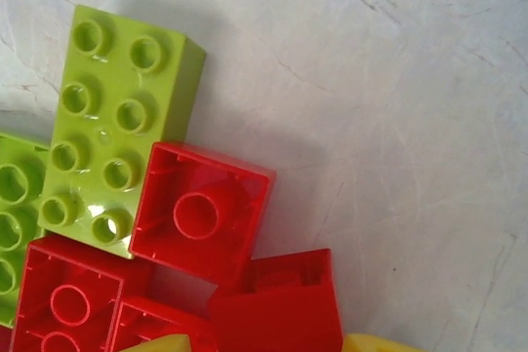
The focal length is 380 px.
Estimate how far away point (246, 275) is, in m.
0.108
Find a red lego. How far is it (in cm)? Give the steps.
Location: (203, 201)
Edge pixels: (142, 196), (257, 231)
Apparent size = sqrt((257 - 142)**2 + (231 - 196)**2) = 120 px
Physical size ~ 3.3 cm
Depth = focal length * physical size / apparent size = 380 * 3.3 / 120 = 10.4 cm
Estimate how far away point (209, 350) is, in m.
0.109
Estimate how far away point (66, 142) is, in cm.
10.4
